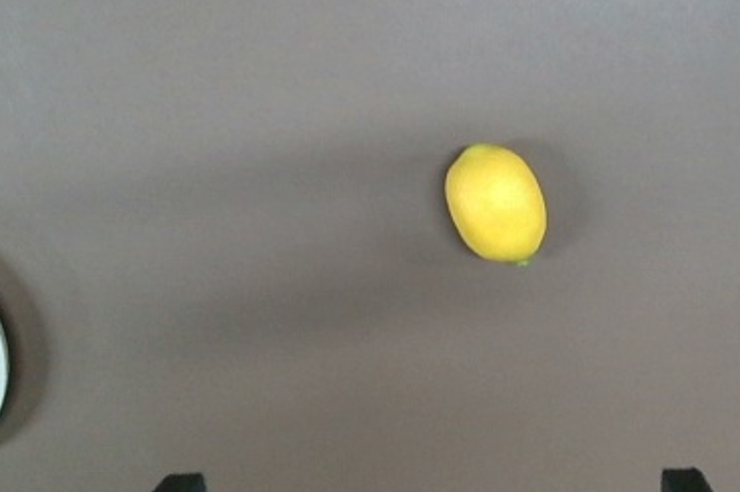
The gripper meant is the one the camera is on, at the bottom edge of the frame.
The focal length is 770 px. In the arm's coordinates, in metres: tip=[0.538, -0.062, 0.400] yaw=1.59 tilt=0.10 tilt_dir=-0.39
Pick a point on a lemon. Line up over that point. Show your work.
Lemon: at (493, 188)
Going straight down, the gripper lands at: (486, 181)
Offset right in the picture ≈ 0.005 m
Offset up in the picture ≈ -0.005 m
Picture right, in the arm's axes = (cos(yaw), sin(yaw)) = (cos(1.59), sin(1.59)) = (-0.019, 1.000)
Picture up, in the arm's axes = (-sin(yaw), cos(yaw)) = (-1.000, -0.019)
Move = offset right · picture right + offset up · picture up = 0.005 · (-0.019, 1.000) + (-0.005) · (-1.000, -0.019) = (0.005, 0.005) m
Target = tip + move = (0.538, -0.062) + (0.005, 0.005) = (0.543, -0.057) m
Distance to move = √(0.005² + 0.005²) = 0.007 m
Already lined up (within 0.02 m)? 0.007 < 0.02, so yes
